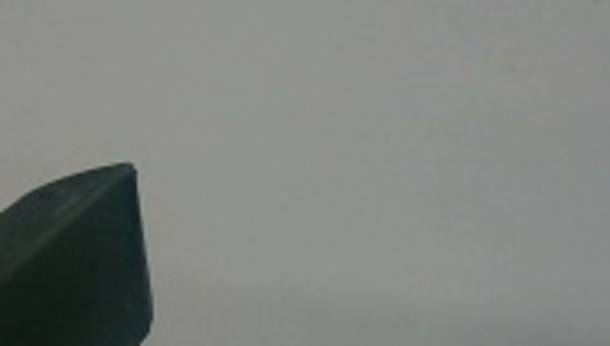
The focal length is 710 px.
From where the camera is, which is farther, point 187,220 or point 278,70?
point 278,70

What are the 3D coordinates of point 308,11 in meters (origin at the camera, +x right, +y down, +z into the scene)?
(0.002, -0.066, 0.290)

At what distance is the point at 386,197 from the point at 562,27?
10.0 centimetres

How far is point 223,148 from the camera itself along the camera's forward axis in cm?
24.8

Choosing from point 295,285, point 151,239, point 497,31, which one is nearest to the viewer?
point 295,285

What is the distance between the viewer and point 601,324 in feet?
0.58

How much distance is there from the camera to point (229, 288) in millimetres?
210

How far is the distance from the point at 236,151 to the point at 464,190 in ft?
0.26

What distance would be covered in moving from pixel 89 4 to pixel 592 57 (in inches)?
8.46

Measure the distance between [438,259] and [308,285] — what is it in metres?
0.04

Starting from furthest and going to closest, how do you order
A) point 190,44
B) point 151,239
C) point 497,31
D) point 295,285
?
point 190,44
point 497,31
point 151,239
point 295,285

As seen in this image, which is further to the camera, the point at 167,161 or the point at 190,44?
the point at 190,44

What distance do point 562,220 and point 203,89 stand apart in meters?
0.14

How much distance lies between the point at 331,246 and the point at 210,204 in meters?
0.04

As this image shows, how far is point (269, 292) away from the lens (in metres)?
0.21

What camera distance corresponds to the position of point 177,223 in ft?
0.76

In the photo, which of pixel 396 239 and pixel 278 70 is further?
pixel 278 70

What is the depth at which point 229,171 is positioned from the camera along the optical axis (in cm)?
24.1

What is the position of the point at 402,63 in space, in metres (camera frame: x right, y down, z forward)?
(0.036, -0.040, 0.258)

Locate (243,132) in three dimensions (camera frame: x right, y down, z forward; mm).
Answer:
(-20, -14, 252)

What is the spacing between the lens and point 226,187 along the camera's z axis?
23.6cm

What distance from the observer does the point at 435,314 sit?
18.9 centimetres

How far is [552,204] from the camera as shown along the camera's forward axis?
0.20 meters
